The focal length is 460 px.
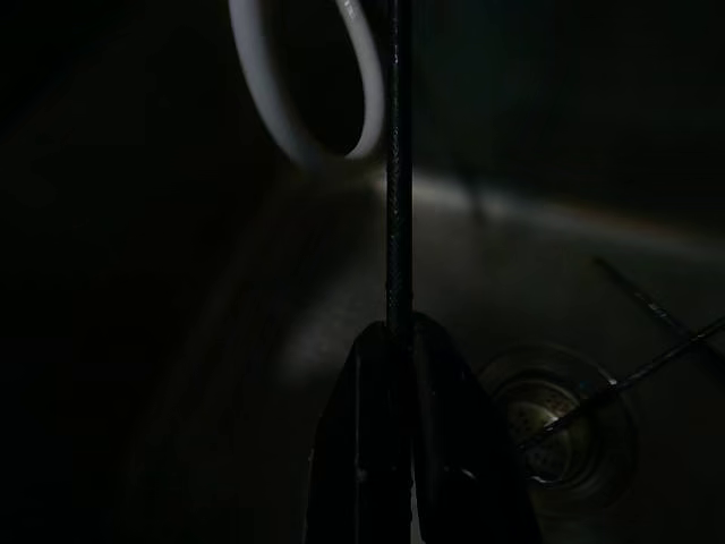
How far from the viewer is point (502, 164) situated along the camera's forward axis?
1.097 ft

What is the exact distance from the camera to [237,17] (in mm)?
125

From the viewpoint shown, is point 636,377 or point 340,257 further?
point 340,257

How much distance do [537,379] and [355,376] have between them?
25.9cm

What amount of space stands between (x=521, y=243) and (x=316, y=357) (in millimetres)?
173

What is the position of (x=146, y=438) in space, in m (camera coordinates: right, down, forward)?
(-0.137, 0.110, 0.287)

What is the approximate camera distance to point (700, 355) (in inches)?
11.65

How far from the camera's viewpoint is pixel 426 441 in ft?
0.228

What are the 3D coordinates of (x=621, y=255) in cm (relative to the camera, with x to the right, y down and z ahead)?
(18.5, -0.6, 32.7)

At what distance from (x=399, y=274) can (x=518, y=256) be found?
0.849ft

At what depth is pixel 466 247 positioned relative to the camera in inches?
13.69

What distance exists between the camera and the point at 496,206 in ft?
1.151

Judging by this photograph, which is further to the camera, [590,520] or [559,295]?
[559,295]

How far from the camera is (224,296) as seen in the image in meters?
0.322

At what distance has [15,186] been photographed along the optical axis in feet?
0.597

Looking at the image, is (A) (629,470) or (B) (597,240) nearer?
(A) (629,470)

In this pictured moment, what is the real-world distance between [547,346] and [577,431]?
0.184 ft

